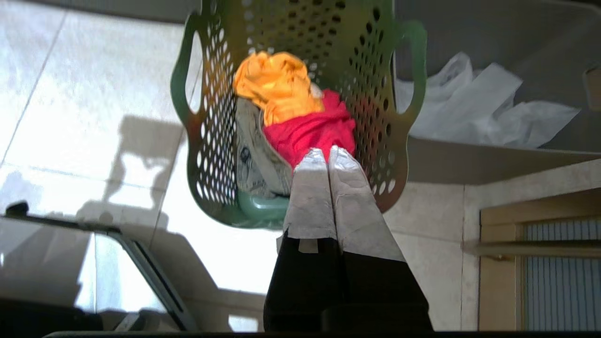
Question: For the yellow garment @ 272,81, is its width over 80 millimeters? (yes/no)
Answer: yes

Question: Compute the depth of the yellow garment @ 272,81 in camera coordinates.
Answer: 604 millimeters

